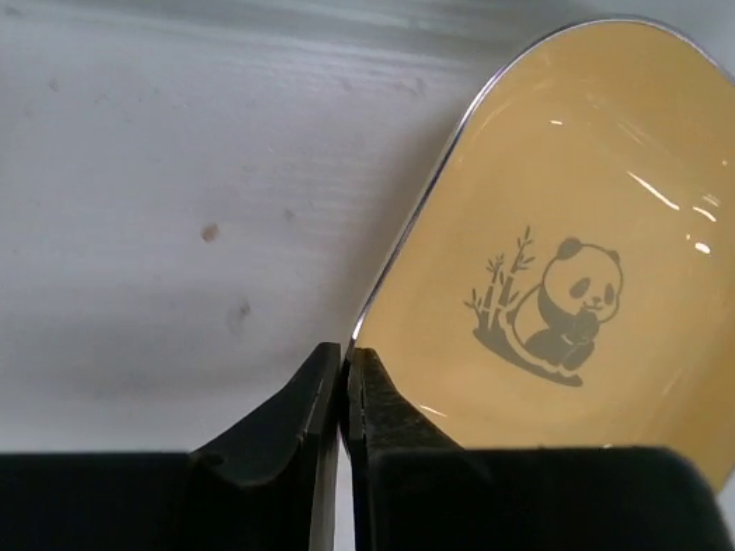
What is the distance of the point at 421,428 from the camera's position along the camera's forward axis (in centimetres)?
8.7

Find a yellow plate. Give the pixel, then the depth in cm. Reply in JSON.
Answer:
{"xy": [574, 233], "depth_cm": 17.2}

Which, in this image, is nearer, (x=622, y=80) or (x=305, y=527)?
(x=305, y=527)

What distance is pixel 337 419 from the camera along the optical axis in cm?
12.2

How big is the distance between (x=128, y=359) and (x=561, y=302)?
13.8 centimetres

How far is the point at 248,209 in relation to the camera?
0.552 feet

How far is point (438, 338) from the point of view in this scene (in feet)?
0.557

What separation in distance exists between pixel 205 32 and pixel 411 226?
8.1cm

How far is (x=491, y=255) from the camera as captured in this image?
16.9cm

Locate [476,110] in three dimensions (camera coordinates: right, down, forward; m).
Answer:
(0.031, -0.048, 0.160)

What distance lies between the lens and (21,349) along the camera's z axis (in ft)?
0.537

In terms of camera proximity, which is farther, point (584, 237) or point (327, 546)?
point (584, 237)

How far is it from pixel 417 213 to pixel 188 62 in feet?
0.260

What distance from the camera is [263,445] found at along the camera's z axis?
8.0 cm

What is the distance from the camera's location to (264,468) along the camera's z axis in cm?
6.8

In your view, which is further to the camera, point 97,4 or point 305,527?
point 97,4

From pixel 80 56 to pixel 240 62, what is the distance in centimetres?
4.4

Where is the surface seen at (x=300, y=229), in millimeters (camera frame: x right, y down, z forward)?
(-21, -14, 172)
